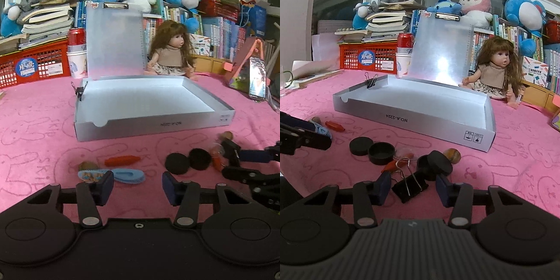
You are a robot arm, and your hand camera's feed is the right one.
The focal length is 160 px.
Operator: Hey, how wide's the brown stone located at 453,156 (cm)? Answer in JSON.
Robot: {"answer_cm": 2.1}
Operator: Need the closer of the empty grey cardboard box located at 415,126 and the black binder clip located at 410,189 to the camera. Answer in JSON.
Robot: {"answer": "black binder clip"}
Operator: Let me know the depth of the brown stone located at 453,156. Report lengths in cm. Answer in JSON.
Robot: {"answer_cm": 19.5}
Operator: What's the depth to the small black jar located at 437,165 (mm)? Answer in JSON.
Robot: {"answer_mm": 173}
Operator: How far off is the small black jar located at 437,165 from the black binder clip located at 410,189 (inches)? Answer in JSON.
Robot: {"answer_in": 1.6}
